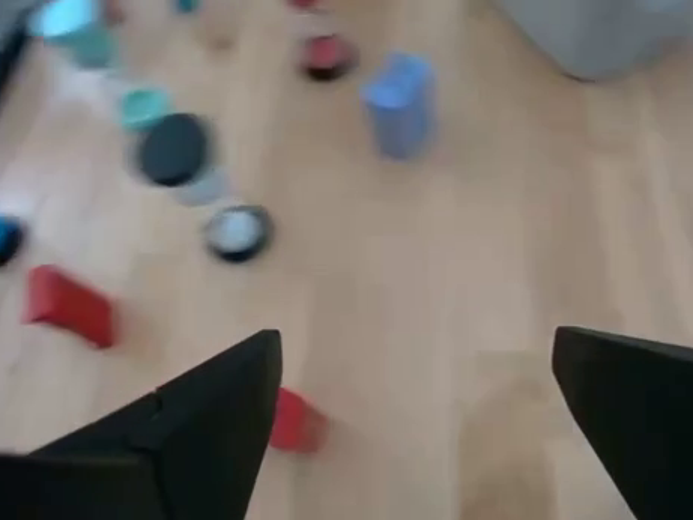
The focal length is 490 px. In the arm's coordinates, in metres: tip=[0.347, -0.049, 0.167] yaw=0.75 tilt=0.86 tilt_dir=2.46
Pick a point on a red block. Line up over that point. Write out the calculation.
Red block: pixel (65, 305)
Going straight down, the gripper lands at: (450, 454)
Error right in the image ≈ -0.221 m
Error up in the image ≈ 0.081 m
Image right, in the arm's axes = (cos(yaw), sin(yaw)) = (cos(0.75), sin(0.75)) = (0.732, 0.682)
Image up, in the arm's axes = (-sin(yaw), cos(yaw)) = (-0.682, 0.732)
Move = error right × image right + error up × image up = -0.221 × (0.732, 0.682) + 0.081 × (-0.682, 0.732) = (-0.217, -0.091) m
Target = tip + move = (0.347, -0.049) + (-0.217, -0.091) = (0.130, -0.140) m
Length of the move = √((-0.217)² + (-0.091)²) = 0.235 m
Already lined up (within 0.02 m)? 0.235 ≥ 0.02, so no
